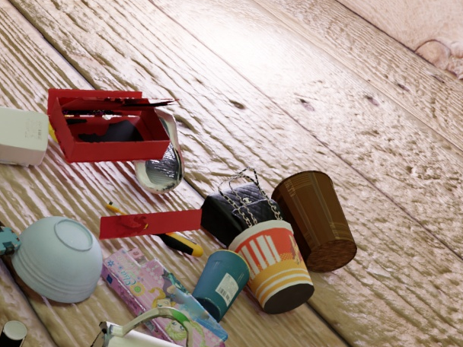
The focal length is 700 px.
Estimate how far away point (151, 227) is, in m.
1.251
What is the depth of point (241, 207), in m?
1.283
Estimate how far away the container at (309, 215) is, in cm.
138.3
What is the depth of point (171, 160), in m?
1.403
